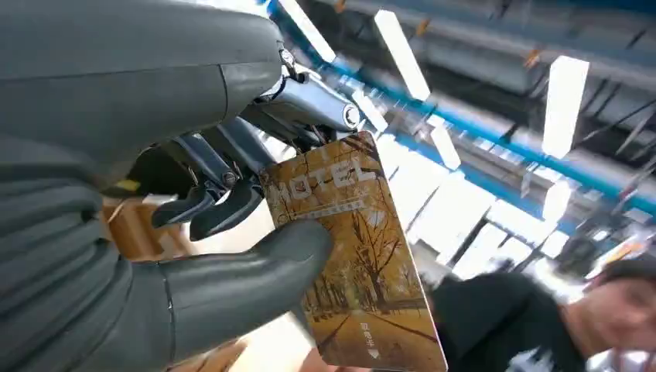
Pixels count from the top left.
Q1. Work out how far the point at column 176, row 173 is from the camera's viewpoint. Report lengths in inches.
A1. 27.2 inches

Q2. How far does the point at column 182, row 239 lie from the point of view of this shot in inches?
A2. 12.4 inches

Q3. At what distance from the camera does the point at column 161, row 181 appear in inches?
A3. 26.7 inches

